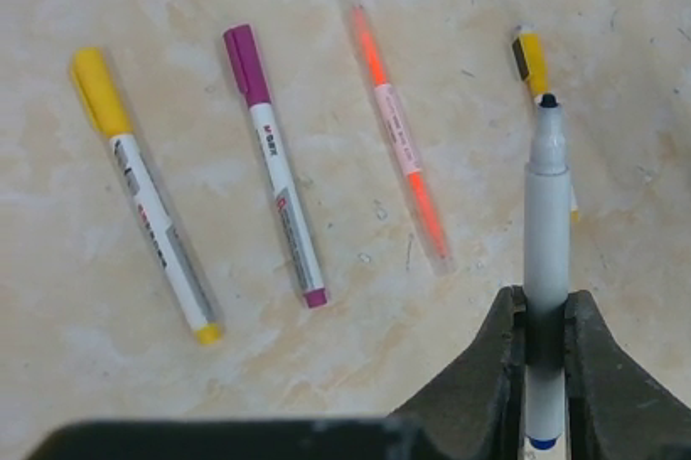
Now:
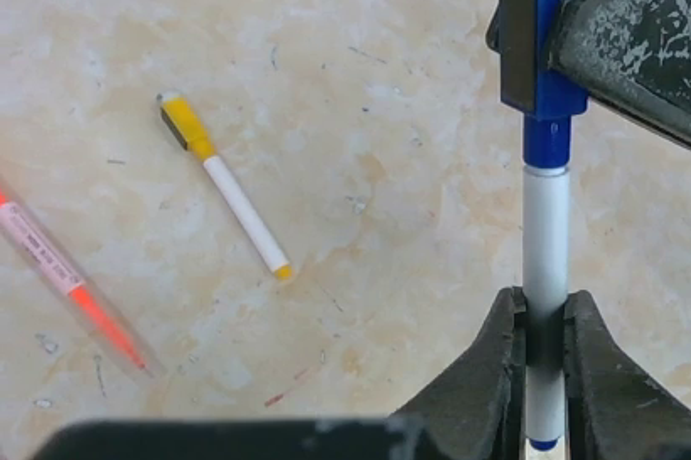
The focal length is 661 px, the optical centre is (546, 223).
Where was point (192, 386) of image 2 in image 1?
[473, 288]
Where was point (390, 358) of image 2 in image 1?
[633, 326]
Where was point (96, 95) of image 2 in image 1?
[468, 11]
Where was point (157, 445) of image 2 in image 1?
on the gripper
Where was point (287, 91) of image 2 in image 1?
[616, 53]
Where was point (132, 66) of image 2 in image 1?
out of view
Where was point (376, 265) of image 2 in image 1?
[645, 237]
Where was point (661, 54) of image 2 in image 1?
moved
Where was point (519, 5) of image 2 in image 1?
moved
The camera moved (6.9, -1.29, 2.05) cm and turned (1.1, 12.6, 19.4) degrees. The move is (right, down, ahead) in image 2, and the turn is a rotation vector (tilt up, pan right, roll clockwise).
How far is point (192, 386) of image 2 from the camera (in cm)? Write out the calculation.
In image 1: (473, 288)
Lens distortion: small
Corrected for the turn = (473, 288) rotated by (-1.1, -12.6, -19.4) degrees = (352, 351)
Shift in x = 352 - 192 = 160 px
Pixels from centre = 352 - 546 = -194 px
Depth = (focal length * move right - pixels from centre * move ahead) / shift = (661 * 6.9 - (-194) * 2.05) / 160 = (4560.9 - (-397.7)) / 160 = 4958.6 / 160 = 31.0 cm
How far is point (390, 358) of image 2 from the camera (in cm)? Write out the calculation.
In image 1: (633, 326)
Lens distortion: small
Corrected for the turn = (633, 326) rotated by (-1.1, -12.6, -19.4) degrees = (521, 328)
Shift in x = 521 - 390 = 131 px
Pixels from centre = 521 - 546 = -25 px
Depth = (focal length * move right - pixels from centre * move ahead) / shift = (661 * 6.9 - (-25) * 2.05) / 131 = (4560.9 - (-51.25)) / 131 = 4612.15 / 131 = 35.2 cm
